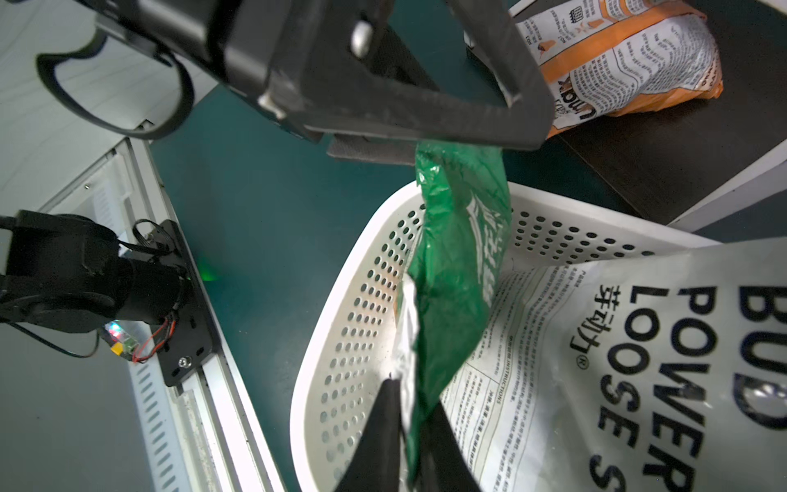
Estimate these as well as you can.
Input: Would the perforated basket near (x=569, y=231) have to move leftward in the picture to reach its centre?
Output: yes
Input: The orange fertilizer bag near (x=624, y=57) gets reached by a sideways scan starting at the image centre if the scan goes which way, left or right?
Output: right
